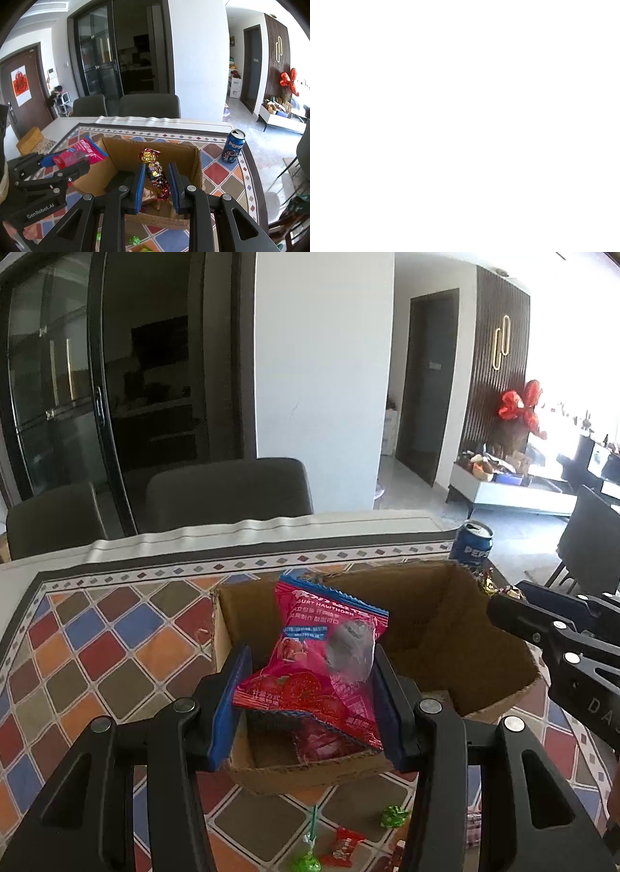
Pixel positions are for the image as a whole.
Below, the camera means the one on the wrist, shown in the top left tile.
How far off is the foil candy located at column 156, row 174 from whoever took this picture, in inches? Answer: 4.5 inches
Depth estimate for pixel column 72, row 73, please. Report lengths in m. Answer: 1.400 metres
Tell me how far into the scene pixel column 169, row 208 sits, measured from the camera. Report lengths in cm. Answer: 25.1 centimetres
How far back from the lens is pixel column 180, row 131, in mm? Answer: 533 millimetres
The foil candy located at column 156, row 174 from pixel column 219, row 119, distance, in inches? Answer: 58.4 inches
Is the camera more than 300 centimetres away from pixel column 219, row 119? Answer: no
